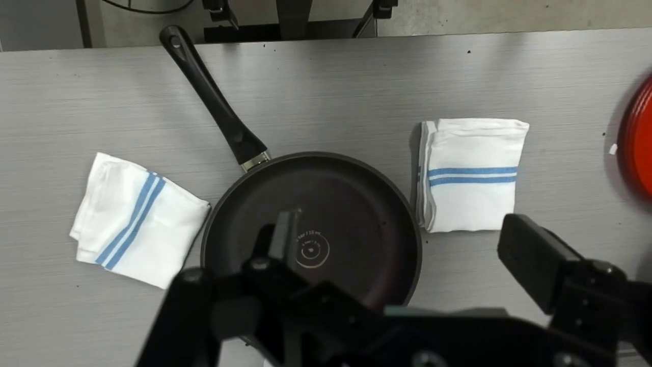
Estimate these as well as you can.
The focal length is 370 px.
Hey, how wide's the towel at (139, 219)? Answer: Around 6.5 inches.
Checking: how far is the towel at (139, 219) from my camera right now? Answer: Around 20.7 inches.
